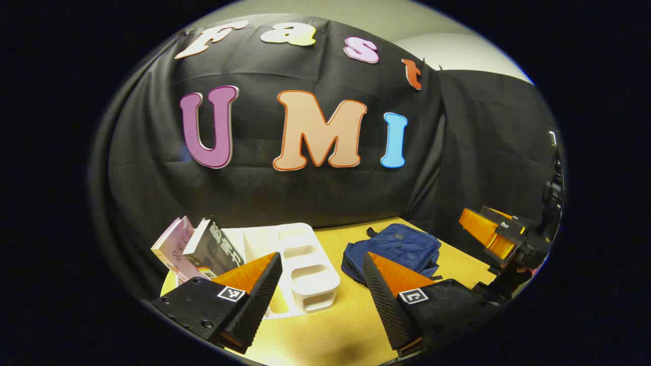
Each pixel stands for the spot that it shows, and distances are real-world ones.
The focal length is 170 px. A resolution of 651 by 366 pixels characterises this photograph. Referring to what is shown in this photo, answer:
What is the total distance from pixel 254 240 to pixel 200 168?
1.193 feet

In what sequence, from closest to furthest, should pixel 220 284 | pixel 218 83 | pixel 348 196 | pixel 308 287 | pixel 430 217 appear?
pixel 220 284
pixel 308 287
pixel 218 83
pixel 348 196
pixel 430 217

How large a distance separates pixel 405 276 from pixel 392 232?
1.701ft

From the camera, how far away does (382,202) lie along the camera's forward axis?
2.698ft

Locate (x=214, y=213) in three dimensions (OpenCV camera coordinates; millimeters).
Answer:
(-467, 130, 560)

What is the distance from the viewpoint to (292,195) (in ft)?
2.080

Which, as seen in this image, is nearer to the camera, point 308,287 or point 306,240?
point 308,287

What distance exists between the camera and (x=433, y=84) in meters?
0.671

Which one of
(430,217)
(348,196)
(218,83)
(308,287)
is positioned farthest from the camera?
(430,217)

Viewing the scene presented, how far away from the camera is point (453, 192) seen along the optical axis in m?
0.840

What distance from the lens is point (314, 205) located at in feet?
2.251

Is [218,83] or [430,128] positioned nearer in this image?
[218,83]

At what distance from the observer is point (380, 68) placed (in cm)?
53.9

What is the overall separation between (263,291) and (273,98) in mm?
591

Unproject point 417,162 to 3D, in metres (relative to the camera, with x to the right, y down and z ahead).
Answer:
(0.516, -0.147, 0.809)

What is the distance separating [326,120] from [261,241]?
0.505m

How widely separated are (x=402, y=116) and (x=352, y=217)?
62.6cm

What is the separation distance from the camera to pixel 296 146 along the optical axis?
0.543m

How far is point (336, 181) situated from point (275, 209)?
0.285m

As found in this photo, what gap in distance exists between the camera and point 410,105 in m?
0.667

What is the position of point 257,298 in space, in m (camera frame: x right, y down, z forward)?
(-0.042, 0.077, 0.070)

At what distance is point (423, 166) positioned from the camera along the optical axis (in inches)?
34.68

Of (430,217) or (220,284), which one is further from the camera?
(430,217)
